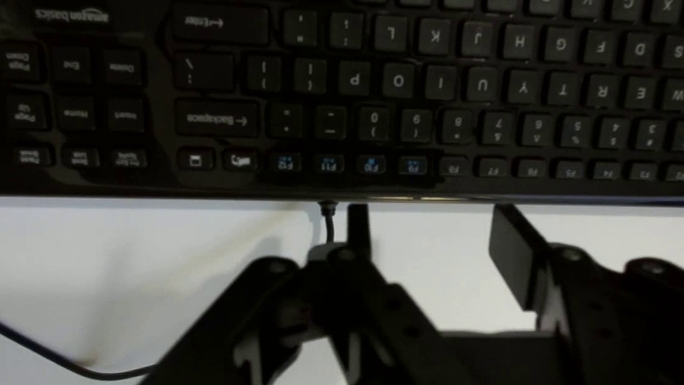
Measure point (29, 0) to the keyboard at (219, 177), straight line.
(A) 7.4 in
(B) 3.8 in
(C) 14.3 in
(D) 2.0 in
(B) 3.8 in
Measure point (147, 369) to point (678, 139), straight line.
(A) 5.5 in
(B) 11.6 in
(B) 11.6 in
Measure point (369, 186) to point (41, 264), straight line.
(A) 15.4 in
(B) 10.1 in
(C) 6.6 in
(C) 6.6 in
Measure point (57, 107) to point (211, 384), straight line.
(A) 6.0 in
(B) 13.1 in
(A) 6.0 in
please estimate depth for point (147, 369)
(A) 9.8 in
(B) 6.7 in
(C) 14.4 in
(A) 9.8 in
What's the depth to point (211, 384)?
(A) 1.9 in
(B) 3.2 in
(B) 3.2 in
